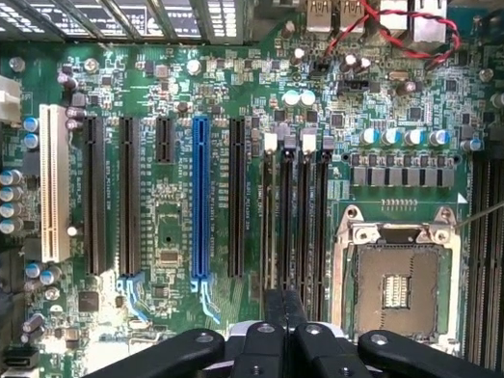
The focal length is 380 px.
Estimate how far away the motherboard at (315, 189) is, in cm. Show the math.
Real size ≈ 27.4 cm
Endpoints: (7, 215), (488, 175)
Size in pixels = sqrt((488 - 7)^2 + (215 - 175)^2) = 483 px
Distance = focal length * real size / size in pixels = 380 * 27.4 / 483 = 21.6 cm
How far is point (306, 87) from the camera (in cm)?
21.7
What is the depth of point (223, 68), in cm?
21.5
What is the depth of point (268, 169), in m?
0.216
